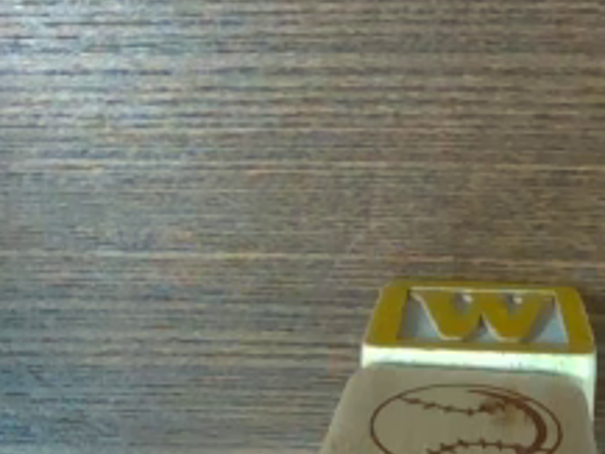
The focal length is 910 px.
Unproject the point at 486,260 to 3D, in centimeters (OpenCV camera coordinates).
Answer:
(2.9, 0.5, 14.0)

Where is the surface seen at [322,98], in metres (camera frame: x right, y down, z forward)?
(0.004, -0.020, 0.140)

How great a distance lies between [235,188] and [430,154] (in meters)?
0.031

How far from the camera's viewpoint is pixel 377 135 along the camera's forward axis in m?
0.139

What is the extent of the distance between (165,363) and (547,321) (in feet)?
0.215

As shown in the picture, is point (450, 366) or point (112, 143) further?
point (112, 143)

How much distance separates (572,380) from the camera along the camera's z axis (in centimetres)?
10.9

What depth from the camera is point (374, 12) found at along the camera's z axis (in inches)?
5.31

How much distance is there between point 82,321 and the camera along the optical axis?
15.8 centimetres

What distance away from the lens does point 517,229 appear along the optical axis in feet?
0.451

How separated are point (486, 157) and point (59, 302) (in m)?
0.074

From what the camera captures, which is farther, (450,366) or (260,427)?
(260,427)

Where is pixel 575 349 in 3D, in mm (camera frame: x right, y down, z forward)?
(35, 16, 112)

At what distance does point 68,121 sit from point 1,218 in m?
0.020

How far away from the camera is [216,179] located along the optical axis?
0.481 ft

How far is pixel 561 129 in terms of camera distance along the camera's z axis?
5.20 inches

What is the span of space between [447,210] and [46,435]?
0.080 metres

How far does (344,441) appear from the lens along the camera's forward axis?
3.82 inches

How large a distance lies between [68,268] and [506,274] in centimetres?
7.1

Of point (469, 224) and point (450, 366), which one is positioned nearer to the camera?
point (450, 366)

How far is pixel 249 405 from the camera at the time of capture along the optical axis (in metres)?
0.155
